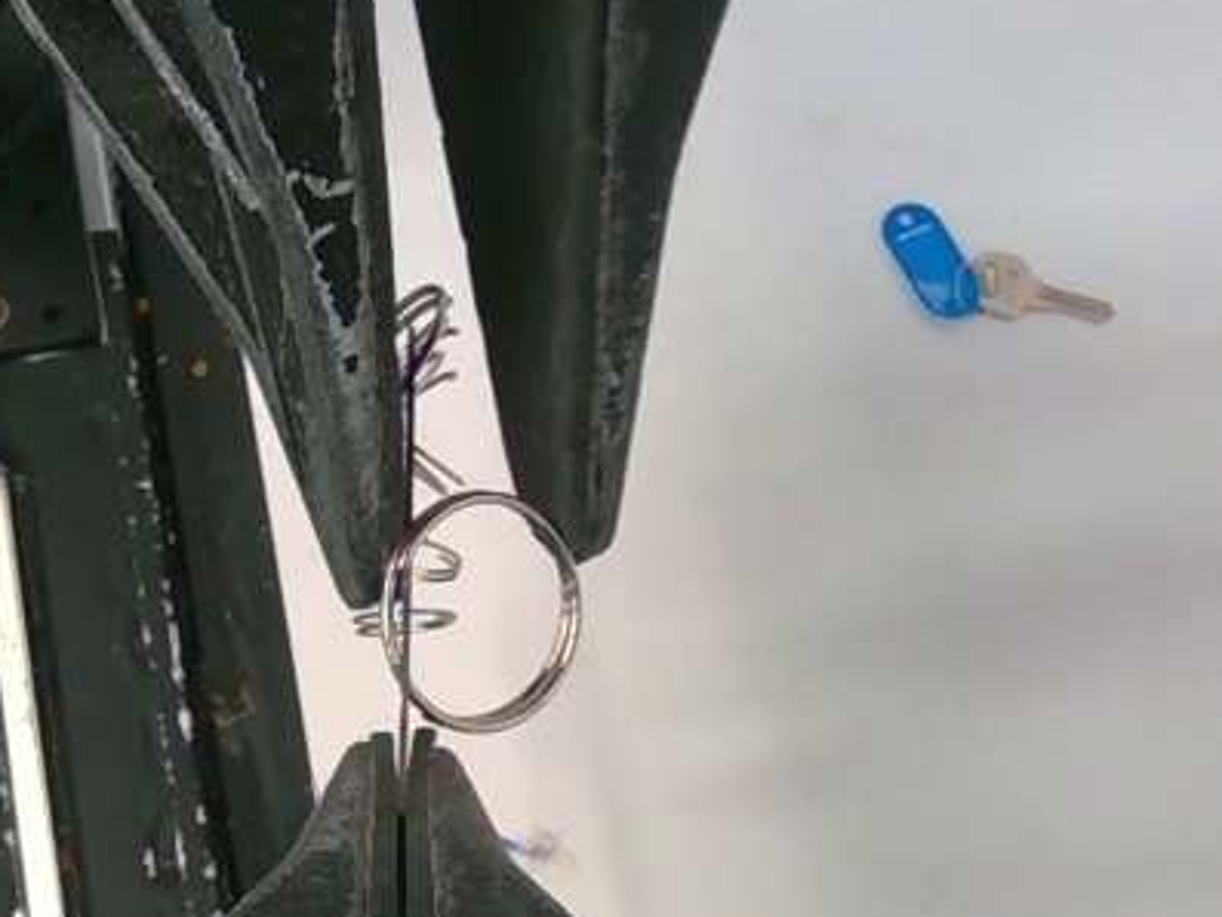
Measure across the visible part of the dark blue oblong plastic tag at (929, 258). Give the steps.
Physical span ≈ 4.7 cm
Endpoints: (898, 208), (964, 315)
Span in pixels = √((964 - 898)² + (315 - 208)²) = 126 px
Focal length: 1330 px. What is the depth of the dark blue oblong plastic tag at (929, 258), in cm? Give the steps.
Distance from the camera = focal length · physical span / span in pixels = 1330 · 4.7 / 126 = 49.6 cm
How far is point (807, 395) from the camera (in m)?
0.470
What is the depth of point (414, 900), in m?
0.098
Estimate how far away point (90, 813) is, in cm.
42.4
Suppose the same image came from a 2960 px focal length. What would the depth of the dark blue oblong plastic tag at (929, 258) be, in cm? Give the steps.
Distance from the camera = focal length · physical span / span in pixels = 2960 · 4.7 / 126 = 110.4 cm
